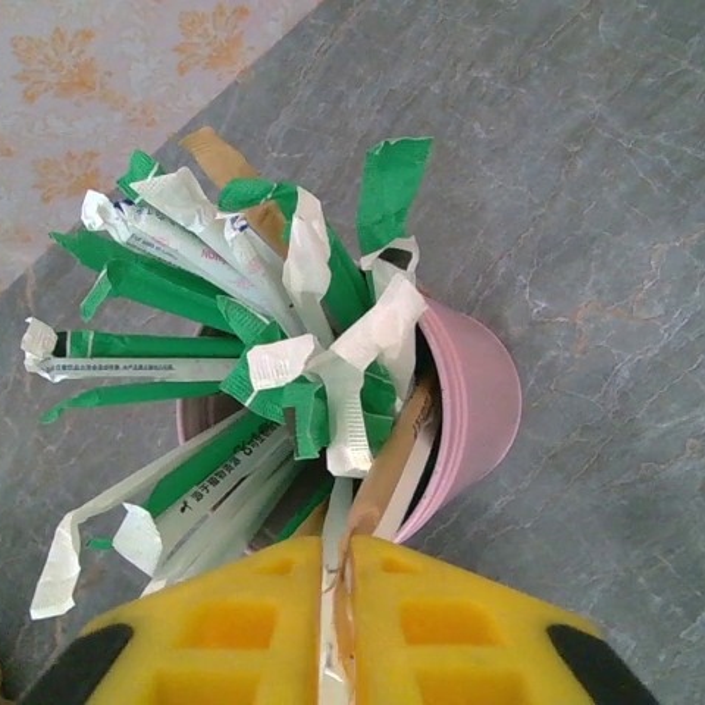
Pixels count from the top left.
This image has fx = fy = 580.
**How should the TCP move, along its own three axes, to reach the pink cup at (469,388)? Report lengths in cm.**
4.4 cm to the right, then 2.4 cm down, then 9.8 cm forward

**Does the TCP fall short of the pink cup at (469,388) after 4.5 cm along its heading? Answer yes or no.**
yes

